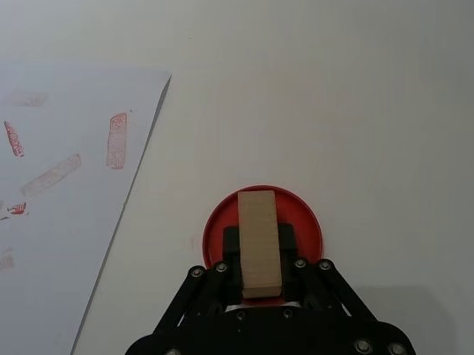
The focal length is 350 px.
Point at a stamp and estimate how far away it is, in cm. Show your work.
Pixel: (259, 242)
Endpoints: (255, 191), (262, 297)
Size in the image = √((262 - 255)² + (297 - 191)²) = 106 px
Physical size ≈ 4.7 cm
Depth = focal length · physical size / size in the image = 350 · 4.7 / 106 = 15.5 cm
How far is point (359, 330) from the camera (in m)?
0.105
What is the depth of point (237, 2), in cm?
28.2
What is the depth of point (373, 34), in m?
0.251
